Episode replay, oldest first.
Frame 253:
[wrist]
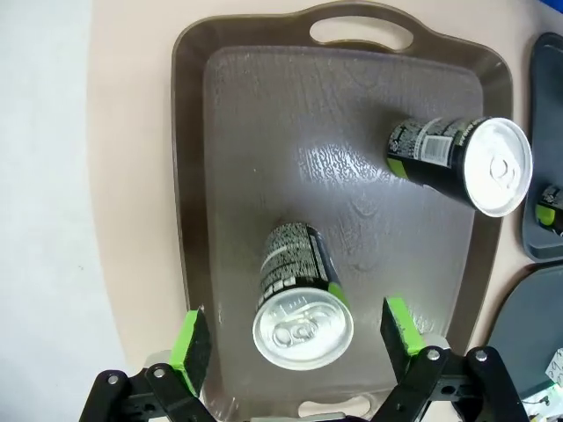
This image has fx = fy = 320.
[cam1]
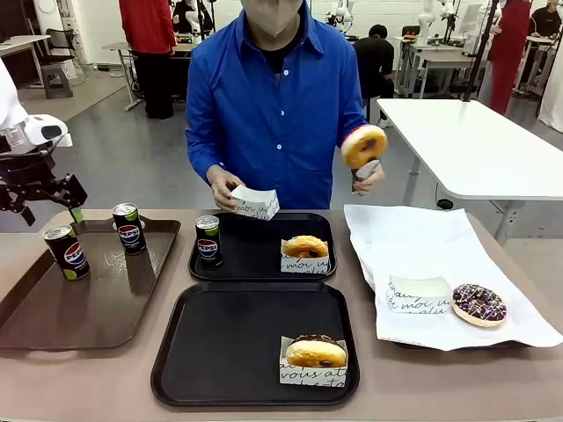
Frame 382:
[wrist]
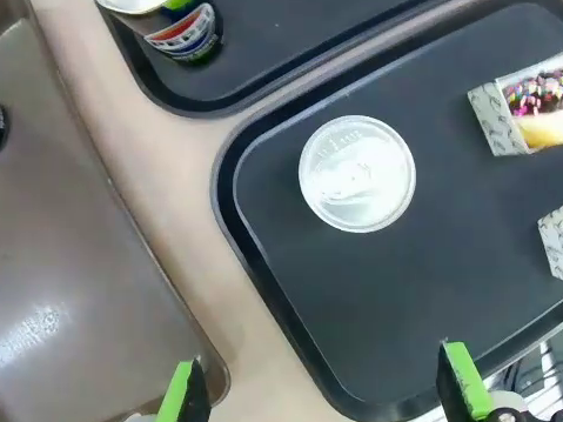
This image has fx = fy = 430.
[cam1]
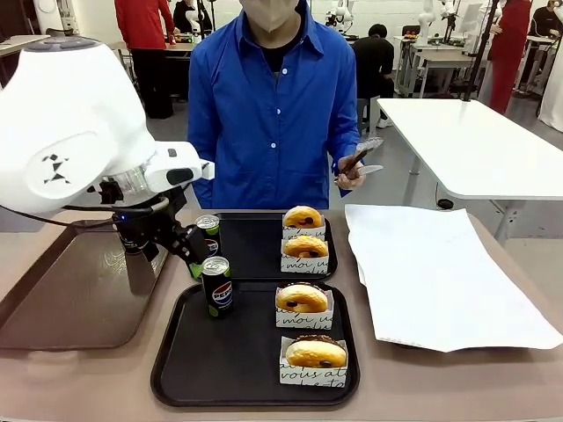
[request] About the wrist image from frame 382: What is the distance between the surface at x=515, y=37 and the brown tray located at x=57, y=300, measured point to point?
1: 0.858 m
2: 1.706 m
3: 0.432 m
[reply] 3
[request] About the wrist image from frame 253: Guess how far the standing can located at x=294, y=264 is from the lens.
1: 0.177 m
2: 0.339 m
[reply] 1
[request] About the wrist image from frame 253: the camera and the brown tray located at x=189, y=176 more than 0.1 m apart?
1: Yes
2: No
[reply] 1
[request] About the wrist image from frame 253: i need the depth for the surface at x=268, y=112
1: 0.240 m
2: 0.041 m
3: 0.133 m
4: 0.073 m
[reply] 1
